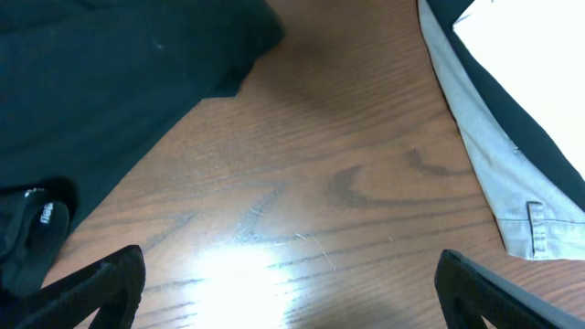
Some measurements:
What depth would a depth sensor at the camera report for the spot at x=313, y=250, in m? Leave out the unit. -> 0.276
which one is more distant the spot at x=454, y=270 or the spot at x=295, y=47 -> spot at x=295, y=47
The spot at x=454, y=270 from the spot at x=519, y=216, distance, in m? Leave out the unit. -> 0.238
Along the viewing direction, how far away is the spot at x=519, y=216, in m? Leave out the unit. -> 0.263
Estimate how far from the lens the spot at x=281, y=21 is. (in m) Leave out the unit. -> 0.279
